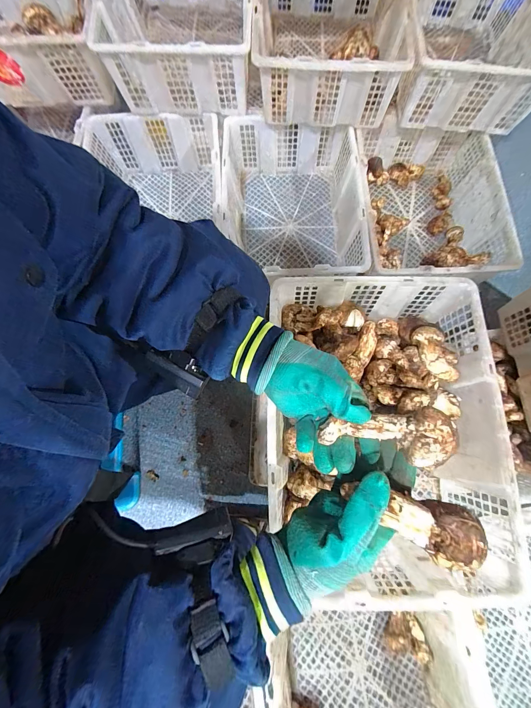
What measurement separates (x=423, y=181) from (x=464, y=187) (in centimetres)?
11.7

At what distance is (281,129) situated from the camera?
31.37 inches

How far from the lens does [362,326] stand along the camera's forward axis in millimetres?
537

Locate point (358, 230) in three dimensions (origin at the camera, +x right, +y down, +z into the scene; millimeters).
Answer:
(234, -310, 730)

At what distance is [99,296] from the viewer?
11.50 inches

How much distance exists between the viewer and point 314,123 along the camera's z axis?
765 millimetres

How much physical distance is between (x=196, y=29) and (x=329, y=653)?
1.556 meters

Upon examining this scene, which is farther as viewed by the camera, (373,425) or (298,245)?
(298,245)

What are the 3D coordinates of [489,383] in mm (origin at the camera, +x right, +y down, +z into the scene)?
(355, 44, 458)

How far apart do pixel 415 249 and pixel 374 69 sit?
0.429 metres

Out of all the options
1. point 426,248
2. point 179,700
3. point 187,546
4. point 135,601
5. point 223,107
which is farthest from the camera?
point 426,248

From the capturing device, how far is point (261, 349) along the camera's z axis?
0.303m

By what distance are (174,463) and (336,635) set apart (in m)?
0.506

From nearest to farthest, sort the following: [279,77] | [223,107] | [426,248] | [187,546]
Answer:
[187,546], [279,77], [223,107], [426,248]

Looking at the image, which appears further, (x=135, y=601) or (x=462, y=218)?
(x=462, y=218)

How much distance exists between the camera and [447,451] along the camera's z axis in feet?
0.822

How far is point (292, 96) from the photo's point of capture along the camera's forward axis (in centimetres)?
70.8

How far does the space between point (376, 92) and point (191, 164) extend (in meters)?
0.542

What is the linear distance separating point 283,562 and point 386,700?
2.230 ft

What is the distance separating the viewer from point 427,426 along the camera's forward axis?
0.256m

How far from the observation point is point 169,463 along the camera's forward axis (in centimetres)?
76.2

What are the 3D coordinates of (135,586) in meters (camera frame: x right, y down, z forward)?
(-0.103, 0.186, 0.253)
